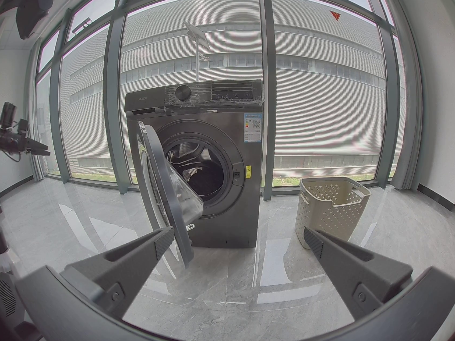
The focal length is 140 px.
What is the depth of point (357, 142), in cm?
114.6
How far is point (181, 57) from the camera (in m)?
1.004
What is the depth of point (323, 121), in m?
1.097
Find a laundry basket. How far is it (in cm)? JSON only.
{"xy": [332, 203], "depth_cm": 54.1}
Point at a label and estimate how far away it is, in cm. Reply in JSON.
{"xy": [251, 120], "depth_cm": 50.1}
